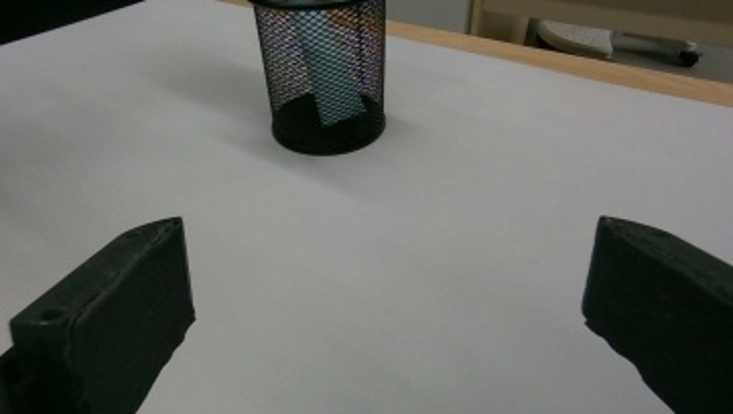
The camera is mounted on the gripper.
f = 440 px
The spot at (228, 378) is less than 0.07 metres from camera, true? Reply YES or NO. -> NO.
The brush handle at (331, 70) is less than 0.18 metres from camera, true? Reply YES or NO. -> NO.
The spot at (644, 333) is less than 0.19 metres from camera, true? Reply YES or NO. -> YES.
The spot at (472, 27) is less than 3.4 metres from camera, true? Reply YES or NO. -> YES.
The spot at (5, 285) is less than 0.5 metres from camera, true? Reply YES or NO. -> YES.
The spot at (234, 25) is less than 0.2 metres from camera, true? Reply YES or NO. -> NO.
